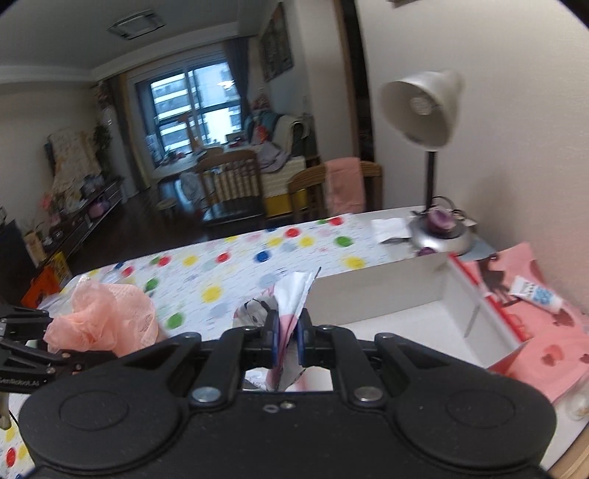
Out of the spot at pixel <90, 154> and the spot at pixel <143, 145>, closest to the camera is the spot at pixel <90, 154>.
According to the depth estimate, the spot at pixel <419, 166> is 0.88 metres from the camera.
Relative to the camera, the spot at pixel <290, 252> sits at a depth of 0.68 metres.
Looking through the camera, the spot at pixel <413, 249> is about 0.61 metres away.
